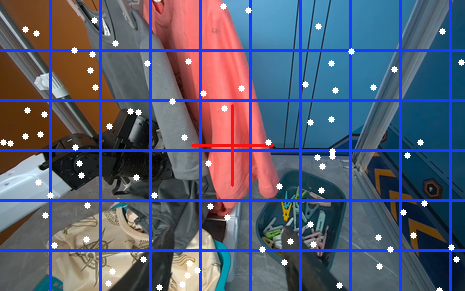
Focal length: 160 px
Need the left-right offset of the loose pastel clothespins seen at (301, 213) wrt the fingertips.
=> Right: 207 mm
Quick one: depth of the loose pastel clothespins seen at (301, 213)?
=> About 461 mm
